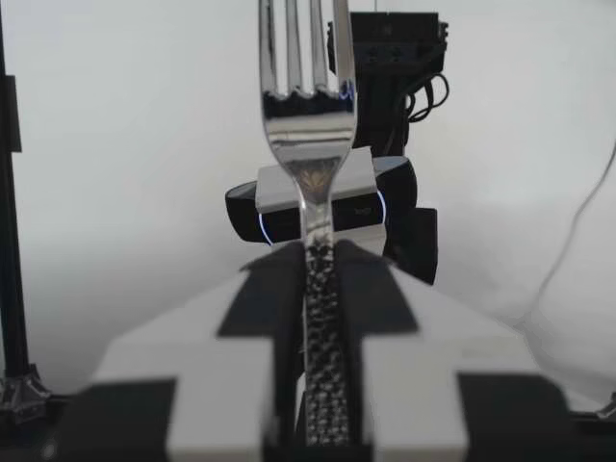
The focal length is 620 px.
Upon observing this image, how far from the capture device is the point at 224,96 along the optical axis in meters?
0.812

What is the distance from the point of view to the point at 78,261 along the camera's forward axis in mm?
840

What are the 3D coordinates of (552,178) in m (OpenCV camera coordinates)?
(0.302, -0.065, 0.822)

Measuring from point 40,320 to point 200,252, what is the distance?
0.241 meters

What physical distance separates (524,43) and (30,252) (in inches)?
27.93

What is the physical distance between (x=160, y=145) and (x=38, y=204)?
183mm

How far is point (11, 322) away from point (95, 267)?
15.1 cm

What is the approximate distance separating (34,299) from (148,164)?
248mm

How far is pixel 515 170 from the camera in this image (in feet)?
2.693

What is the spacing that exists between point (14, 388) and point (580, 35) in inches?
32.23

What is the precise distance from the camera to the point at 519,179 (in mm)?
823

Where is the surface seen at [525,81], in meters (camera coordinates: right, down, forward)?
(0.257, -0.190, 0.797)

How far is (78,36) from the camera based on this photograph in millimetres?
790

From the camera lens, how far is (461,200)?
0.830 m

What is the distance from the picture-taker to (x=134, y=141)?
81.6cm

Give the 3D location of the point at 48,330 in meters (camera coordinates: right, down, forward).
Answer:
(-0.387, 0.144, 0.854)

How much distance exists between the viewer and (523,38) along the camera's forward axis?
0.787m

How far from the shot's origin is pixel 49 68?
0.794 m
